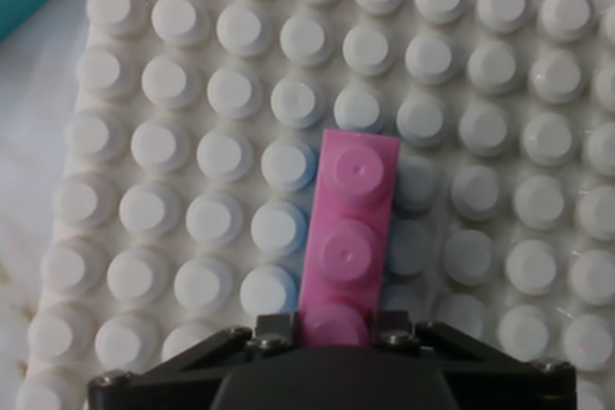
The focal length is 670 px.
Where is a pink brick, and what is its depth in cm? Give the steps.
Location: (348, 231)
Endpoints: (308, 235), (385, 246)
Span in the image = √((385 − 308)² + (246 − 235)²) = 78 px
Real span ≈ 3.1 cm
Distance from the camera = focal length × real span / span in the image = 670 × 3.1 / 78 = 26.6 cm
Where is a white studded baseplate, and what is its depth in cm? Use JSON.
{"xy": [597, 116], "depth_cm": 33.6}
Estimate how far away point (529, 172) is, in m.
0.335
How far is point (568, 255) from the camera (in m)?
0.331
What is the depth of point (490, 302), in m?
0.329
